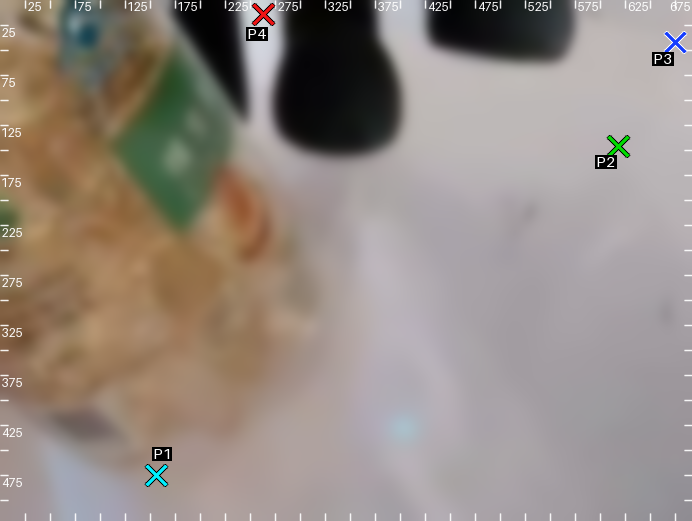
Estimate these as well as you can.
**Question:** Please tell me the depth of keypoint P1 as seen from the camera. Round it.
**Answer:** approximately 5 in

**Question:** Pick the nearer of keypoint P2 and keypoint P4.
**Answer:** keypoint P2

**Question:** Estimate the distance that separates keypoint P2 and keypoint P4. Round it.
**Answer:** approximately 3 in

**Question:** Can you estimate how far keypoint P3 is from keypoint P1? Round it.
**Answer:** approximately 4 in

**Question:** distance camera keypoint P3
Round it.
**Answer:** approximately 5 in

